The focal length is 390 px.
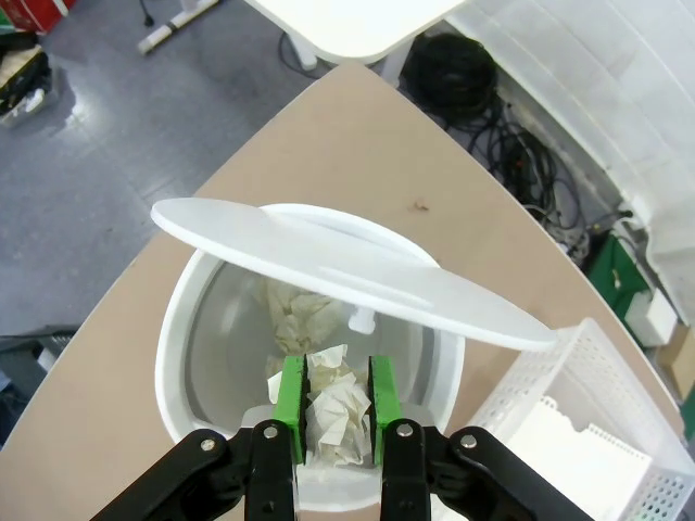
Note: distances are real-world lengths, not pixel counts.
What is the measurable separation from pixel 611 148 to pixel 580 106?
0.194 m

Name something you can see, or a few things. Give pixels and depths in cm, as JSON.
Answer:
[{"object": "open bin", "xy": [175, 327], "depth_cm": 15.7}]

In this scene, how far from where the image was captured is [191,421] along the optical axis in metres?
0.160

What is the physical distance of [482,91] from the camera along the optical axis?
128.9 cm

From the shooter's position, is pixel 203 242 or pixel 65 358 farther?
pixel 65 358

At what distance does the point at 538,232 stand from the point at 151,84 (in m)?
1.408

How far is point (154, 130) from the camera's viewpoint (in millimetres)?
1189

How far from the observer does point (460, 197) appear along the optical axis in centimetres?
32.8

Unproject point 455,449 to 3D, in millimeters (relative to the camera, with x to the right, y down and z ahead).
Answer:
(27, 46, 91)

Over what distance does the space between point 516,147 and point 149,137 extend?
4.351 ft

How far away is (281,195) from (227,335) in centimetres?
11.8

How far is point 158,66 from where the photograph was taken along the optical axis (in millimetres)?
1218

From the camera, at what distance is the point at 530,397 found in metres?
0.241

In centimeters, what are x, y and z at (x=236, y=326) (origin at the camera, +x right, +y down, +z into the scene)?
(-8.1, 4.1, 27.5)

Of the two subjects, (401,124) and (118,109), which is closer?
(401,124)

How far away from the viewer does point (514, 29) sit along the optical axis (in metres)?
1.119

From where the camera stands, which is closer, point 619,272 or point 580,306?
point 580,306

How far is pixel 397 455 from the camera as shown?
0.090 m
